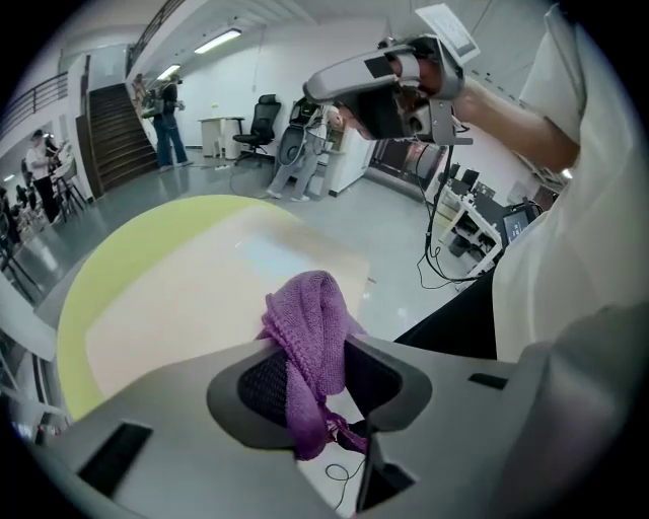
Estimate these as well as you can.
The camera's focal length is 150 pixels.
How far off is the spot at (432,172) from whoever took this picture? A rough figure will do.
About 355 centimeters.

Please tell me the depth of the spot at (343,166) as seen from the camera. A rough figure will do.
About 204 centimeters.

Of the spot at (456,250) and the spot at (403,308), which lies nearer to the camera?
The spot at (403,308).

